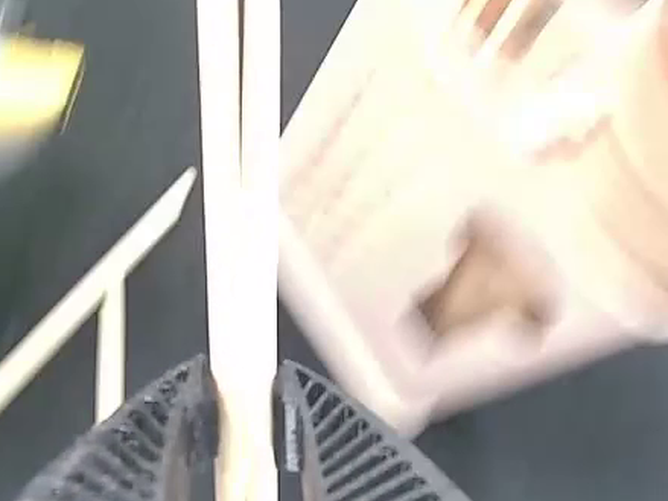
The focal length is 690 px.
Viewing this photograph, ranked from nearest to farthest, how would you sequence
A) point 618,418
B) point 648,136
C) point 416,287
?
point 648,136, point 416,287, point 618,418

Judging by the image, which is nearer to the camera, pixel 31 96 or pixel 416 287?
pixel 31 96

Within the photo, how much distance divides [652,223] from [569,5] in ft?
0.328

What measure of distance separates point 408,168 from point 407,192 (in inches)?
0.44

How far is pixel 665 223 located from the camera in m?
0.186

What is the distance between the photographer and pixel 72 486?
0.299ft

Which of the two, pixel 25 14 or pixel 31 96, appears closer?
pixel 31 96

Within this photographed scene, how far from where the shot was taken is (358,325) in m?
0.324

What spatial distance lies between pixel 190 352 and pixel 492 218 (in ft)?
0.473

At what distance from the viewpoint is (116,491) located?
91mm

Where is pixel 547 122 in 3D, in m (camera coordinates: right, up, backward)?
(0.060, 0.036, -0.201)

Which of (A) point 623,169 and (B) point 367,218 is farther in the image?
(B) point 367,218

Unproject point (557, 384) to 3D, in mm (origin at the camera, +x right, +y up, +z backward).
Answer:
(116, -70, -366)

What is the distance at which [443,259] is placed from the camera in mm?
257

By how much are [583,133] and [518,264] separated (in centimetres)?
5.1

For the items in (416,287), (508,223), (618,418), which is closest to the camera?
(508,223)

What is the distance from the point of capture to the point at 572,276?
20.9 cm

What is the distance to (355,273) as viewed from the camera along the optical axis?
0.306 metres

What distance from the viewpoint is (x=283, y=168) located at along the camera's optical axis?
31.3cm

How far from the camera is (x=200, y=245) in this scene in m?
0.315

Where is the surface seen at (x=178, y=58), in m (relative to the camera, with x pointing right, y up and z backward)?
(-0.077, 0.095, -0.344)

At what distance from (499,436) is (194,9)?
26.5cm

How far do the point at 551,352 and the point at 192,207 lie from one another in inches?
6.77
